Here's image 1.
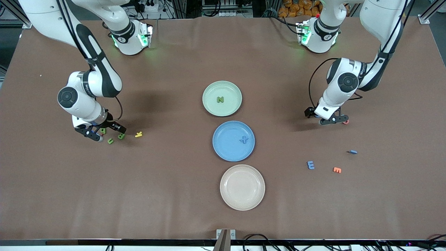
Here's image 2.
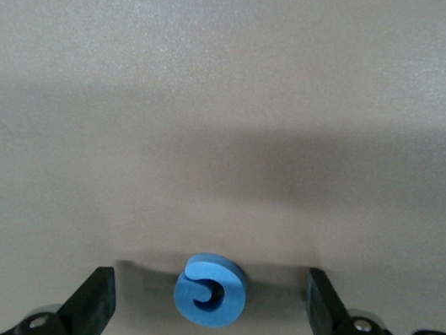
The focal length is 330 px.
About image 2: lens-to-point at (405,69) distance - 12.4 cm
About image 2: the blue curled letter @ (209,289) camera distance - 14.7 cm
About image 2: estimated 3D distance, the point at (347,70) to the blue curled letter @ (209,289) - 11.0 cm
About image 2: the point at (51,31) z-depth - 13.6 cm
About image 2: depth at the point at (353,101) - 12.8 cm
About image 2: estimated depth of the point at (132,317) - 16.0 cm
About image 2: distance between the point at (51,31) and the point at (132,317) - 13.4 cm
